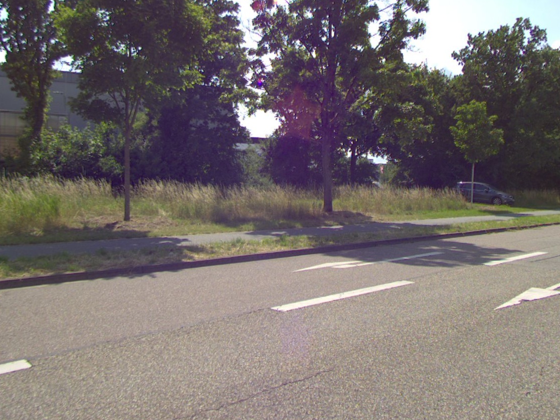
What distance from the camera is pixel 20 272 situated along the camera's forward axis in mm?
7621

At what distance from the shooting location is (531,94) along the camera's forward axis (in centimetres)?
4356

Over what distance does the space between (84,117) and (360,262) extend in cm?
911

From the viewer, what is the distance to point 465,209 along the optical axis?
91.5ft

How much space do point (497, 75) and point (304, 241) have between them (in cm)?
4124

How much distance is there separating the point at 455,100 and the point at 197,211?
34.5m

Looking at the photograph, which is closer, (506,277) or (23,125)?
(506,277)

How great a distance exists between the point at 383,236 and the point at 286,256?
14.9 ft

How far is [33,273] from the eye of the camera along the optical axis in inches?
299

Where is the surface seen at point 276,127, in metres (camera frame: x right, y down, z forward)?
(-0.31, -6.59, 41.16)

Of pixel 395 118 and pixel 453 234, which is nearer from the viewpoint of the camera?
pixel 453 234

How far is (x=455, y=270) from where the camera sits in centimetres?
954

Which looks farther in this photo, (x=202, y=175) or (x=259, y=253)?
(x=202, y=175)

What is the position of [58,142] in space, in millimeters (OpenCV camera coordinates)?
(-12041, -3540, 26256)

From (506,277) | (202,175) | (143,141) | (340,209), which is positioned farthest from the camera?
(143,141)

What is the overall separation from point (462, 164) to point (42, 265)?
126ft

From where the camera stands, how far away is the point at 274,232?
14693 mm

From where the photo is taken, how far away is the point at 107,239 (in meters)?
11.9

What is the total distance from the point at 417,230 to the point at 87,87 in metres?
11.2

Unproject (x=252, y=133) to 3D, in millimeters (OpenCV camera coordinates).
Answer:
(-1854, -4914, 32653)

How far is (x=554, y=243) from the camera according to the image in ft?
48.9

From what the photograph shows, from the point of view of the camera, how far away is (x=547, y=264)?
10.5m

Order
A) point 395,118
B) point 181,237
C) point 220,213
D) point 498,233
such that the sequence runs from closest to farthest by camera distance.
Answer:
point 181,237 < point 220,213 < point 498,233 < point 395,118
